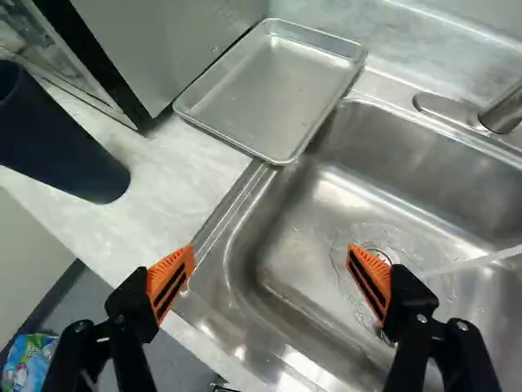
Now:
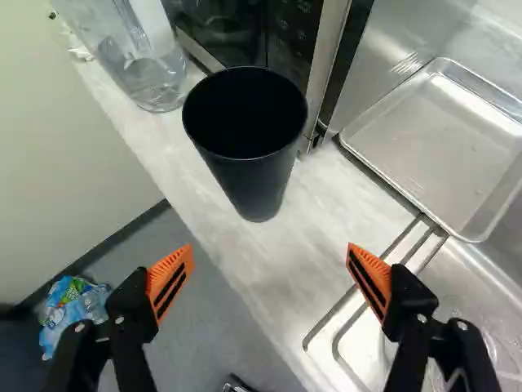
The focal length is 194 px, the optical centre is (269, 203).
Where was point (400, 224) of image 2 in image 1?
[240, 169]
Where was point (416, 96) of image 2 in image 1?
[251, 58]
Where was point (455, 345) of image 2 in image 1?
on the gripper
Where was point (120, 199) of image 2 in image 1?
[48, 240]
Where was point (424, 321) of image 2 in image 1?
on the gripper
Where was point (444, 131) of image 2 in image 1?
[276, 81]
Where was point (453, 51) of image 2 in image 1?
[278, 11]
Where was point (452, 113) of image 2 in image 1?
[283, 64]
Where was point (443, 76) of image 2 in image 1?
[275, 35]
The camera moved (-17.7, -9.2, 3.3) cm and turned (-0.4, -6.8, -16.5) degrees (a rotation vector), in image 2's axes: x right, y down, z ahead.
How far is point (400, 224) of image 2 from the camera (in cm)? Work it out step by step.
In image 1: (240, 169)
Lens distortion: small
Corrected for the turn = (240, 169) rotated by (0.4, 6.8, 16.5) degrees = (274, 164)
Disparity in x = 274 − 400 = -126 px
Pixels from centre = 274 − 269 = 5 px
Depth = (focal length × move right − pixels from centre × move ahead) / disparity = (194 × (-17.7) − 5 × 3.3) / (-126) = (-3433.8 − 16.5) / (-126) = -3450.3 / (-126) = 27.4 cm
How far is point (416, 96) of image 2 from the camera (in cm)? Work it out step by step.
In image 1: (251, 58)
Lens distortion: small
Corrected for the turn = (251, 58) rotated by (0.4, 6.8, 16.5) degrees = (316, 59)
Disparity in x = 316 − 416 = -100 px
Pixels from centre = 316 − 269 = 47 px
Depth = (focal length × move right − pixels from centre × move ahead) / disparity = (194 × (-17.7) − 47 × 3.3) / (-100) = (-3433.8 − 155.1) / (-100) = -3588.9 / (-100) = 35.9 cm
